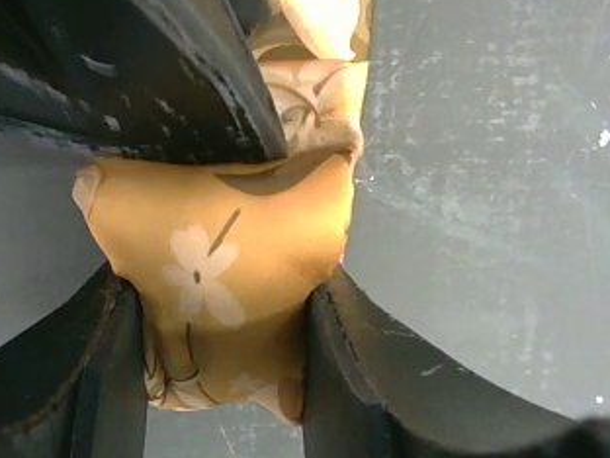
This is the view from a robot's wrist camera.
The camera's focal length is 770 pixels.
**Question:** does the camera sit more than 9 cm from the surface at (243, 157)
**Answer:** yep

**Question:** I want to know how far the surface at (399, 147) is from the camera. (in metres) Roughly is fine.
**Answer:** 0.15 m.

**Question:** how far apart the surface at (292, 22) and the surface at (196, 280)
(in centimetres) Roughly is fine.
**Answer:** It comes to 5 cm.

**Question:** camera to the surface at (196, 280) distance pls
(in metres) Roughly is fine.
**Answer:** The depth is 0.12 m.

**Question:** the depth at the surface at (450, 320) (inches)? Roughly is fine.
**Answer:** 6 in or so.

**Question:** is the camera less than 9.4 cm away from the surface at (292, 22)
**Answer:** nope

